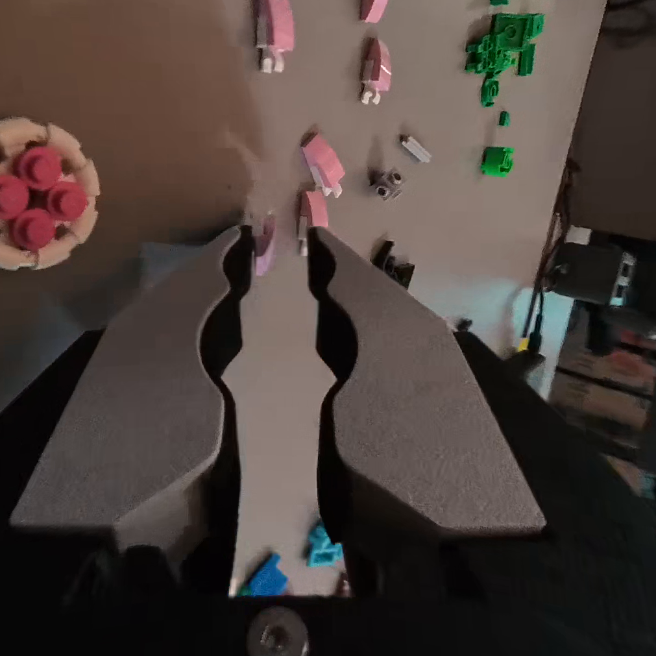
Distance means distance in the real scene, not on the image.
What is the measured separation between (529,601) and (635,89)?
0.564 meters

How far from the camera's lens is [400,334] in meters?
0.097

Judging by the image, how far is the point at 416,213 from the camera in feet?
0.788

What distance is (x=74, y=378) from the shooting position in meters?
0.083

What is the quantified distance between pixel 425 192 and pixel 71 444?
0.203m

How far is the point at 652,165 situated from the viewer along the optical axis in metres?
0.499

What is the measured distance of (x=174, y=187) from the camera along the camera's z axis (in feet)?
0.415

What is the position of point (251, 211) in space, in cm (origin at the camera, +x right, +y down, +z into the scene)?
(-2.4, -3.6, 15.2)

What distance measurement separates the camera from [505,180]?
32.4 cm

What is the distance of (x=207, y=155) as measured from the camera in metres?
0.132

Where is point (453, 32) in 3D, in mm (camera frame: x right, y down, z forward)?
(54, -130, 221)

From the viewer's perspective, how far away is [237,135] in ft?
0.456

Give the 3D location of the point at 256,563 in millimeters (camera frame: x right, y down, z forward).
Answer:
(-29, 89, 210)

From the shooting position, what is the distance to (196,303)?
0.101 meters
